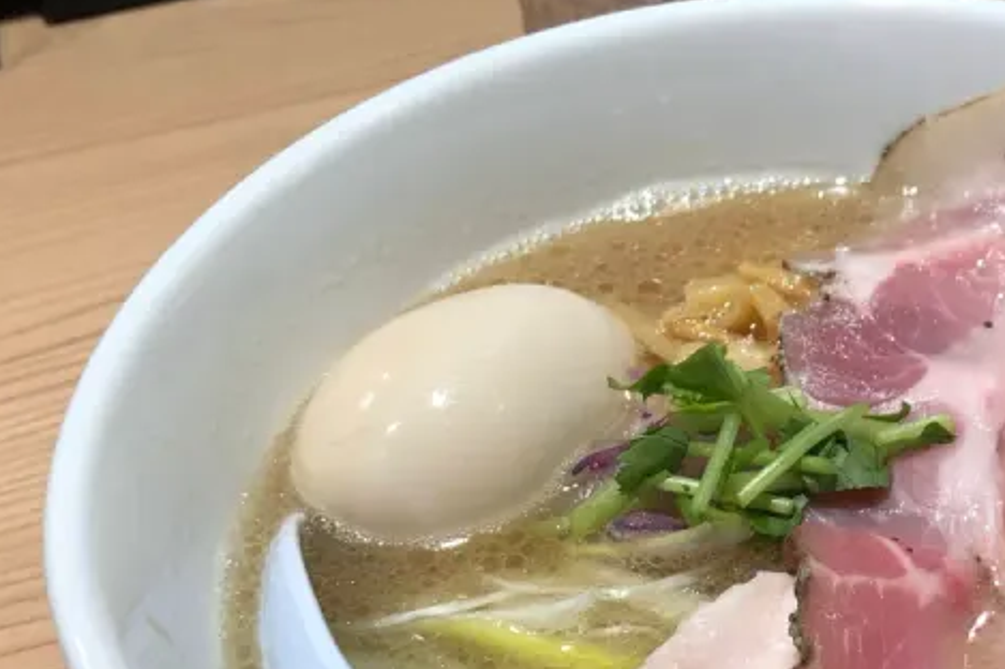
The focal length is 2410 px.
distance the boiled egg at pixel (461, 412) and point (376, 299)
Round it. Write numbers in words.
four centimetres
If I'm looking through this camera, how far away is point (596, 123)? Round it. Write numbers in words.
forty centimetres
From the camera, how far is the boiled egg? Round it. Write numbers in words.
thirty-six centimetres
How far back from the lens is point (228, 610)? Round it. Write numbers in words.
thirty-four centimetres
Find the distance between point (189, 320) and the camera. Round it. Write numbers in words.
thirty-four centimetres
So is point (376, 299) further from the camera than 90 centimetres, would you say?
no
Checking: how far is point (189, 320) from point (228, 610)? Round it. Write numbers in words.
four centimetres
